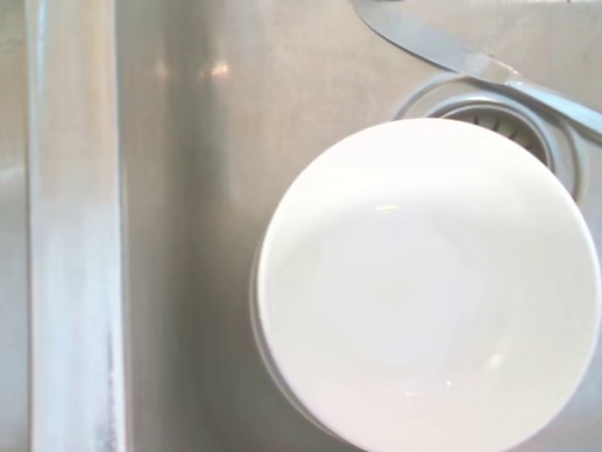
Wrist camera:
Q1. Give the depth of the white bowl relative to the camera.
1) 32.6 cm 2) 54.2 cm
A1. 1

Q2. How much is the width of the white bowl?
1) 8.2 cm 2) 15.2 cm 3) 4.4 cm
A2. 2

